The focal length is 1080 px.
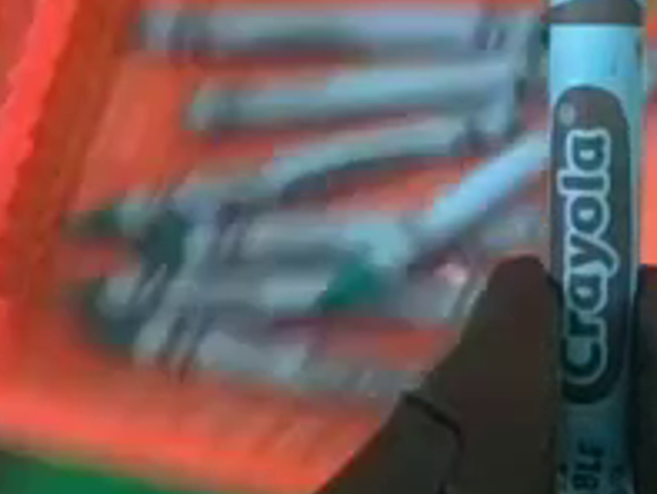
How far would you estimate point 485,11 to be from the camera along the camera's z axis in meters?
0.212

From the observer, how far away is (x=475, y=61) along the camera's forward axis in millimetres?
211

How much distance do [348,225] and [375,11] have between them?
0.141 feet

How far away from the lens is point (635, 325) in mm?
91

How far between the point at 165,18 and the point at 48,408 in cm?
8.6

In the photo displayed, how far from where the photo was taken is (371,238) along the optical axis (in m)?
0.207

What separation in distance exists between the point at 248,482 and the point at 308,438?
0.065 feet

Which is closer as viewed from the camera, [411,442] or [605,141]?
[411,442]

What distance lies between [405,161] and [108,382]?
2.65 inches

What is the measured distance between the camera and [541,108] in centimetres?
21.1

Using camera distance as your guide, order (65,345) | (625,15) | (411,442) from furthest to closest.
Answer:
(65,345) > (625,15) > (411,442)

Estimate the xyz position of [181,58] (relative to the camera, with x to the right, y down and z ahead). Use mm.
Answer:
(-29, -38, 223)

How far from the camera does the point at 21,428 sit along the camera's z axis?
0.541ft

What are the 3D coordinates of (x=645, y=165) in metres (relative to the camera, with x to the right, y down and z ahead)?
(0.064, -0.016, 0.213)

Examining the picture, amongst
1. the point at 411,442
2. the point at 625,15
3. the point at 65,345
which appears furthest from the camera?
the point at 65,345

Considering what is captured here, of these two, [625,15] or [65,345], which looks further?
[65,345]

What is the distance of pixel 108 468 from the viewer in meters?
0.219

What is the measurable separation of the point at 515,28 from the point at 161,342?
0.298 ft

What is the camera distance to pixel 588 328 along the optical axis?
0.305 ft

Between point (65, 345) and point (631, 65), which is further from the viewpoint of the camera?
point (65, 345)

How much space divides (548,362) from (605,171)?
2.1 cm

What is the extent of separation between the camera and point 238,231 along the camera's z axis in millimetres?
213

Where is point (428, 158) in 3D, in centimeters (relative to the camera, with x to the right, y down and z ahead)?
(2.0, -1.8, 21.4)
